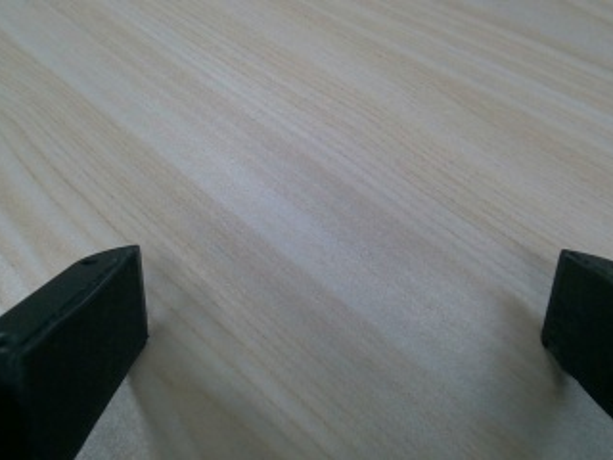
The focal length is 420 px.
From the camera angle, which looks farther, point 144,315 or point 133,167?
point 133,167

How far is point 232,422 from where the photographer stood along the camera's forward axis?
0.09m

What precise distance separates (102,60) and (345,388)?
13.0 cm

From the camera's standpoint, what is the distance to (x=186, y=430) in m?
0.09

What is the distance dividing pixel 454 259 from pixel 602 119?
0.07 meters

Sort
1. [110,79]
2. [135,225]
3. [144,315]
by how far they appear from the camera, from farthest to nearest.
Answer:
[110,79], [135,225], [144,315]

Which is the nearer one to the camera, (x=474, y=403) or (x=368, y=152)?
(x=474, y=403)

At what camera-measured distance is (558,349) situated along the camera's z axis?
0.292 ft

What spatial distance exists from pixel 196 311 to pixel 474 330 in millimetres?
68

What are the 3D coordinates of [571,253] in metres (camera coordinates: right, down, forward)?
(0.051, 0.005, 0.080)

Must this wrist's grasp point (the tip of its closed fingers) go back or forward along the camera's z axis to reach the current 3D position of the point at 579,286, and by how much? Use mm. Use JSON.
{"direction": "back", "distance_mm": 36}

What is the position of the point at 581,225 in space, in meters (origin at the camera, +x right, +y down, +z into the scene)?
(0.075, -0.001, 0.114)

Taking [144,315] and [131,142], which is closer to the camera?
[144,315]

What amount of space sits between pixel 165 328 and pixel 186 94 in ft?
0.25

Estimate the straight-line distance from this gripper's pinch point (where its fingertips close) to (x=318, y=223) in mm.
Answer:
9

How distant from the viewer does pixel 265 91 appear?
0.441ft

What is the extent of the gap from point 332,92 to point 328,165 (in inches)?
1.11

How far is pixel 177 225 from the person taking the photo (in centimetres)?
11.3

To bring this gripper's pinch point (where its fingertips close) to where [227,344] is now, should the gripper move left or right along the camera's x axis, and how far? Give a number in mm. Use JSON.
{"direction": "left", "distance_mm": 27}

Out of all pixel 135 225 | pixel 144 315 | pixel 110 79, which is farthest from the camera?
pixel 110 79

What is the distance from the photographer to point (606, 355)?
0.07 meters

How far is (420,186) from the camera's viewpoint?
11.9 centimetres

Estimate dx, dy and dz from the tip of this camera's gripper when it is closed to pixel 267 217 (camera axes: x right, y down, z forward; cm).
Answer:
(-1.8, -1.0, 0.2)

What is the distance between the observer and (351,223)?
0.11 meters

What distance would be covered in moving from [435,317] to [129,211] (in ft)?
0.28

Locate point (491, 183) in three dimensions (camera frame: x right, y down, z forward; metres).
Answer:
(0.053, -0.013, 0.120)

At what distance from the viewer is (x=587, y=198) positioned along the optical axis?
11.8cm
